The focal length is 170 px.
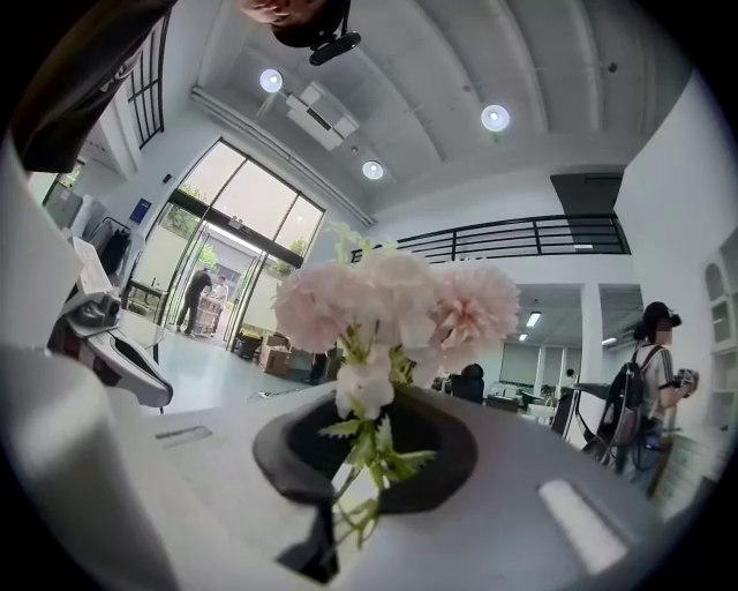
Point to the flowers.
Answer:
[386,306]

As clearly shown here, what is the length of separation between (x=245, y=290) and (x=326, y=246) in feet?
8.314

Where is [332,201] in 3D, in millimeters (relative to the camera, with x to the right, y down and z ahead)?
(-1180, -2908, 4945)

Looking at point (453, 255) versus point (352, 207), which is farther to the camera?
point (352, 207)

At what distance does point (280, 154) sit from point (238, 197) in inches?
61.47

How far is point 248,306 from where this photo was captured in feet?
12.346

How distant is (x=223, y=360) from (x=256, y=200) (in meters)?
3.859

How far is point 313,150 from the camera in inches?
157.07

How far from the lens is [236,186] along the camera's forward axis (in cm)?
327.2

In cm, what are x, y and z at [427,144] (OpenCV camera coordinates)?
(152.2, -406.6, 371.9)

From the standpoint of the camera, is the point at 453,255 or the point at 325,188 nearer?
the point at 453,255

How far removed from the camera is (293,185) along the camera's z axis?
427.6cm

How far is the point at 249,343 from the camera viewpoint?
136.31 inches

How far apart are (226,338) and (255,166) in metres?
4.535

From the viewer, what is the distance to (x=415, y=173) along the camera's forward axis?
4594 millimetres

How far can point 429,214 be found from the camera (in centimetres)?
397.5

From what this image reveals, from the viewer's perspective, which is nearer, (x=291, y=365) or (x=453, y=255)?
(x=453, y=255)

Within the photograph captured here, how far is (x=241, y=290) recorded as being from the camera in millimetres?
3793
